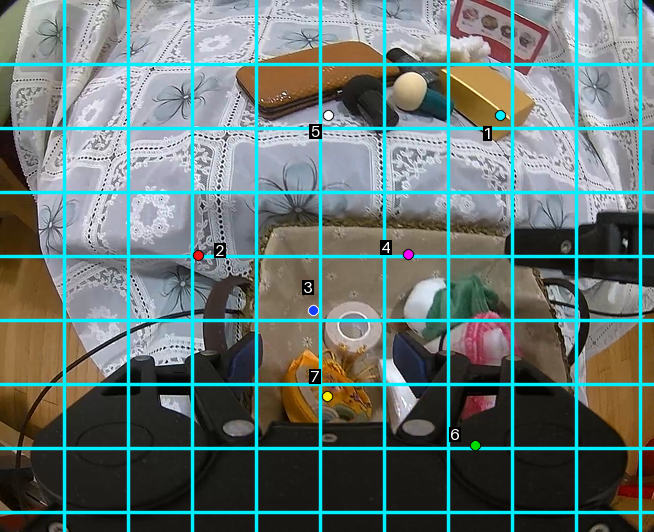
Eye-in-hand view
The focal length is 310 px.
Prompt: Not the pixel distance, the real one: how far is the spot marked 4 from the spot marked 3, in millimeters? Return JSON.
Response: {"estimate_mm": 99}

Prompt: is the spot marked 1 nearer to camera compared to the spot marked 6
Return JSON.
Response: {"estimate": false}

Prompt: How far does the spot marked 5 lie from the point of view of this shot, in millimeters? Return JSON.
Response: {"estimate_mm": 239}

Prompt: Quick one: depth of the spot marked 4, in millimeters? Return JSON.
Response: {"estimate_mm": 245}

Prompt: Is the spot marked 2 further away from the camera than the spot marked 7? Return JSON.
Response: {"estimate": true}

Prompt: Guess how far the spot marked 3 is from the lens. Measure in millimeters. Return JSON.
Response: {"estimate_mm": 273}

